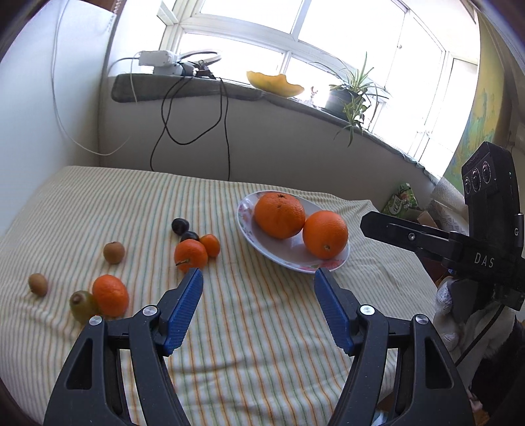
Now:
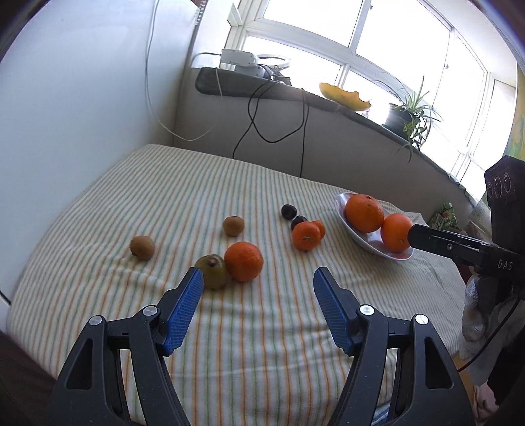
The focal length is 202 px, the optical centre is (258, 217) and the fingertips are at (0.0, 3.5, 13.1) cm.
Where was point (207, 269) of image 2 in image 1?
[73, 306]
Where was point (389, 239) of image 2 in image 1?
[312, 245]
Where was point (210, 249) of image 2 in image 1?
[90, 281]
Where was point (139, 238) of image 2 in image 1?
[33, 276]
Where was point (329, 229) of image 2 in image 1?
[234, 241]
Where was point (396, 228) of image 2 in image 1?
[320, 232]
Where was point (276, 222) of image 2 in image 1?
[164, 242]
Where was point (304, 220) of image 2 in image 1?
[191, 237]
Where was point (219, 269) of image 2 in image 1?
[84, 306]
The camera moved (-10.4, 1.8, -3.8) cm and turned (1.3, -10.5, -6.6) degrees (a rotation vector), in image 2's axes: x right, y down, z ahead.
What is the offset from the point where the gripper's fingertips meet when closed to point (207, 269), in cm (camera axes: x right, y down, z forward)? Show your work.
Match in image 1: (73, 306)
Lens distortion: too large to triangulate
Estimated depth ≈ 17.1 cm
Right of the camera ≈ -4.6 cm
Down from the camera ≈ 4.6 cm
From the fingertips = (right, down, depth) − fingertips = (-4.6, 4.6, 17.1) − (0.0, 3.5, 13.1) = (-4.6, 1.1, 4.0) cm
Between the fingers? no
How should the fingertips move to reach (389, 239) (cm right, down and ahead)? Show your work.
Match in image 1: (312, 245)
Lens distortion: too large to triangulate
Estimated depth ≈ 27.7 cm
Right of the camera ≈ 21.4 cm
Down from the camera ≈ 3.7 cm
From the fingertips = (right, down, depth) − fingertips = (21.4, 3.7, 27.7) − (0.0, 3.5, 13.1) = (21.4, 0.2, 14.6) cm
Between the fingers? no
